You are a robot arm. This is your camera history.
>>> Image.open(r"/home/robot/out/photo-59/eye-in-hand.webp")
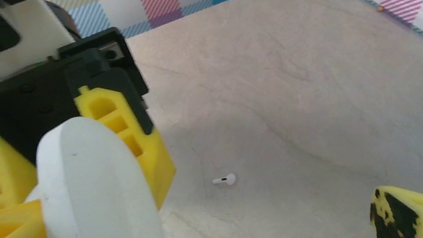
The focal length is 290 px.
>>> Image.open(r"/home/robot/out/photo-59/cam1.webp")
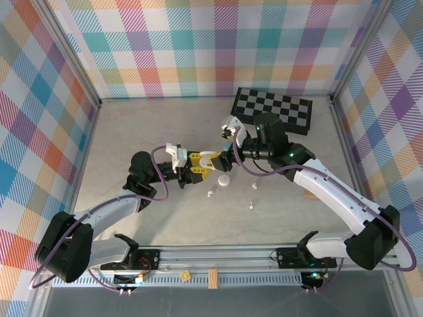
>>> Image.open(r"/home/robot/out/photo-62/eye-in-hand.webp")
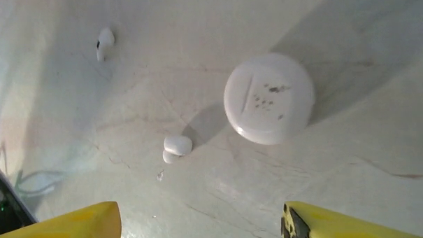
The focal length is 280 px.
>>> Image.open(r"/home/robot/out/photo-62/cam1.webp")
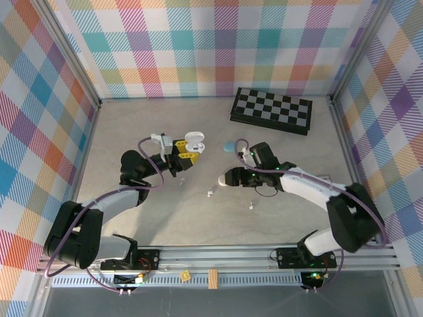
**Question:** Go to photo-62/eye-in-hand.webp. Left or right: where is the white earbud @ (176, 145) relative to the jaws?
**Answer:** left

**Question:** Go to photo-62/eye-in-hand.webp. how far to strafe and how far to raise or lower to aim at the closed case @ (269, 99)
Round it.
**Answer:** right by 0.04 m / up by 0.02 m

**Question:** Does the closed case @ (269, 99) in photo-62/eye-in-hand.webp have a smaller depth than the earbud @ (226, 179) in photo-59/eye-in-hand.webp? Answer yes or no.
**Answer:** yes

